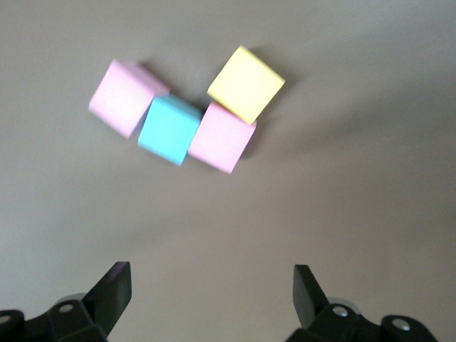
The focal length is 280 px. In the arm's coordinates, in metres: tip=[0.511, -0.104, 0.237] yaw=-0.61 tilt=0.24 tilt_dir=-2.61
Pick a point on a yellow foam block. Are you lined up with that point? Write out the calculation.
Yellow foam block: pixel (246, 85)
Spot straight below the gripper: (240, 165)
Error right in the picture: about 0.012 m
Error up in the picture: about 0.110 m
Picture right, in the arm's axes = (cos(yaw), sin(yaw)) = (cos(-0.61), sin(-0.61)) = (0.820, -0.573)
Picture up, in the arm's axes = (-sin(yaw), cos(yaw)) = (0.573, 0.820)
Move = error right * picture right + error up * picture up = 0.012 * (0.820, -0.573) + 0.110 * (0.573, 0.820) = (0.073, 0.083) m
Target = tip + move = (0.511, -0.104) + (0.073, 0.083) = (0.584, -0.021) m
Distance to move = sqrt(0.073^2 + 0.083^2) = 0.111 m
Lined up (within 0.02 m)? 0.111 >= 0.02, so no
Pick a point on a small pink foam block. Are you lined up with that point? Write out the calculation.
Small pink foam block: pixel (127, 89)
Spot straight below the gripper: (240, 165)
Error right in the picture: about -0.124 m
Error up in the picture: about 0.108 m
Picture right, in the arm's axes = (cos(yaw), sin(yaw)) = (cos(-0.61), sin(-0.61)) = (0.820, -0.573)
Picture up, in the arm's axes = (-sin(yaw), cos(yaw)) = (0.573, 0.820)
Move = error right * picture right + error up * picture up = -0.124 * (0.820, -0.573) + 0.108 * (0.573, 0.820) = (-0.040, 0.160) m
Target = tip + move = (0.511, -0.104) + (-0.040, 0.160) = (0.471, 0.056) m
Distance to move = sqrt((-0.040)^2 + 0.160^2) = 0.165 m
Lined up (within 0.02 m)? 0.165 >= 0.02, so no
